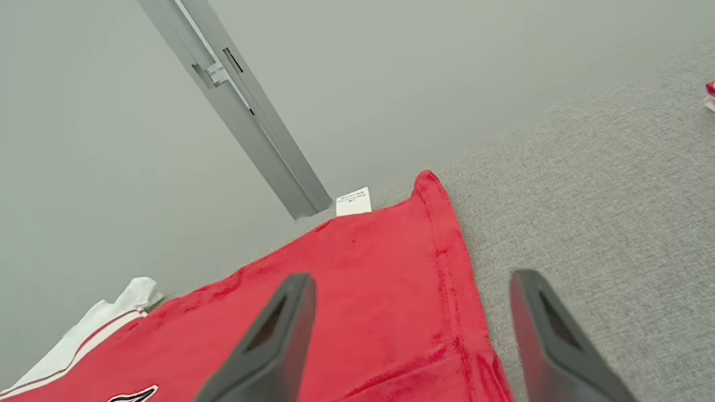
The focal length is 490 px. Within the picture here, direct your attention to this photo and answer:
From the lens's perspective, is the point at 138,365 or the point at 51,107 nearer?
the point at 138,365

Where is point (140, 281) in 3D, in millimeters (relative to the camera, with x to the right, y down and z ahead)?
(-195, 73, 457)

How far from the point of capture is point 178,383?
1.026 ft

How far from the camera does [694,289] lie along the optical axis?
0.623 feet

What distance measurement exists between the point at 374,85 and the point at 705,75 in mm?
434

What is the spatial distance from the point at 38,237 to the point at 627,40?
3.113 feet

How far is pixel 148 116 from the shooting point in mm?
746

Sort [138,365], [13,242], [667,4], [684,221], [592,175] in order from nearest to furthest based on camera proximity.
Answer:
[684,221]
[592,175]
[138,365]
[667,4]
[13,242]

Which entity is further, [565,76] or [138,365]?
[565,76]

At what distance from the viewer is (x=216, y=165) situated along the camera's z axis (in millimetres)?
774

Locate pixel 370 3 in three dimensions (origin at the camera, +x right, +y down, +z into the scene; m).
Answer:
(0.018, -0.248, 0.650)

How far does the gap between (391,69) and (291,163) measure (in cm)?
20.4

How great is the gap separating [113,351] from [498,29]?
56.6cm

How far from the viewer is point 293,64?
69.4 cm

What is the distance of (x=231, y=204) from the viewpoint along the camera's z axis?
80.5cm

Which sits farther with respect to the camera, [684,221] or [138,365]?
[138,365]

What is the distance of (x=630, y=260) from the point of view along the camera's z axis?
0.218 m

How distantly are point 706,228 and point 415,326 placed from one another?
0.141 m

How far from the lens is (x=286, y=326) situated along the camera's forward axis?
91mm

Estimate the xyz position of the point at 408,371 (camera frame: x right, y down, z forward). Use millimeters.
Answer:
(22, 73, 207)

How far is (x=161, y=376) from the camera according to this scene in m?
0.332

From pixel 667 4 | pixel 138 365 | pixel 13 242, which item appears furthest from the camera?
pixel 13 242

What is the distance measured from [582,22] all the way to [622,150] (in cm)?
41.7
